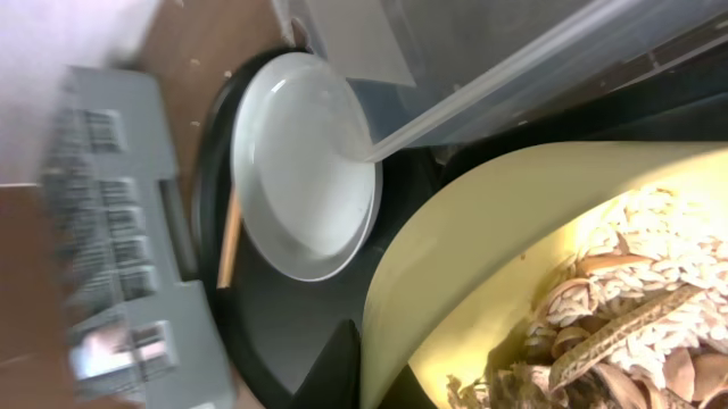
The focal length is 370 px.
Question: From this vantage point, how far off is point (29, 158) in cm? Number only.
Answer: 82.0

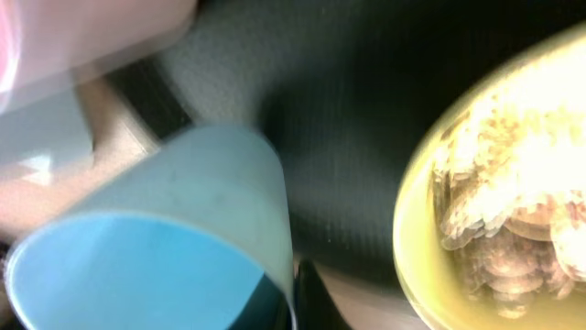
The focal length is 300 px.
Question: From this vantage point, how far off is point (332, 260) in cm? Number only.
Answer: 19.3

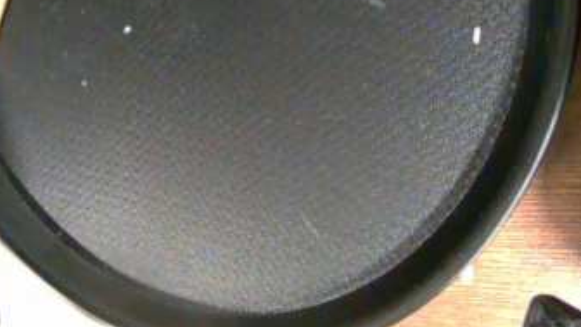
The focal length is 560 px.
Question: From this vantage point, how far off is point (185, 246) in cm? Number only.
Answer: 31.7

